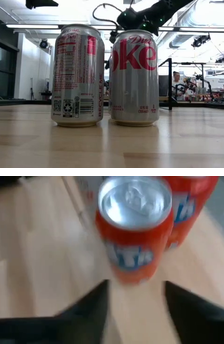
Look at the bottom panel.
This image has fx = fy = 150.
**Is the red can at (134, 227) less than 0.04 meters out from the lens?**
nope

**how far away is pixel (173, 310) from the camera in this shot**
9.0 centimeters

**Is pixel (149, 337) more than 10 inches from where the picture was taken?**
nope

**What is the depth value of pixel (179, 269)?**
20.3 centimeters

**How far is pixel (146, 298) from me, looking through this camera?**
19.3 centimeters

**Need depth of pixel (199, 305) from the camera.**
6.5 centimeters

